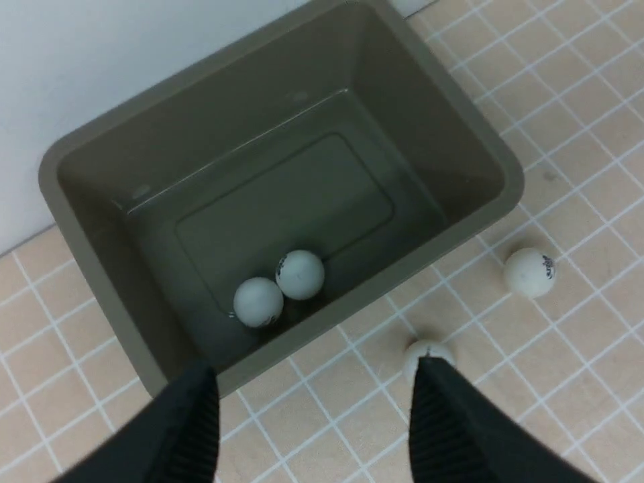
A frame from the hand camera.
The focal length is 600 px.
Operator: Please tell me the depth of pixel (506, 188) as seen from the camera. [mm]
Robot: Approximately 438mm
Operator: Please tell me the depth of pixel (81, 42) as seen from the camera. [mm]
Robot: Approximately 384mm
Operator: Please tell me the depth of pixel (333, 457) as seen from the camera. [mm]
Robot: Approximately 459mm
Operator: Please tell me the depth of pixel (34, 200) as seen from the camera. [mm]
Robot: Approximately 484mm
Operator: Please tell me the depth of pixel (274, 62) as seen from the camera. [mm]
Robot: Approximately 487mm
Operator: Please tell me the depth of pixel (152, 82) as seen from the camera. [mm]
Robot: Approximately 457mm
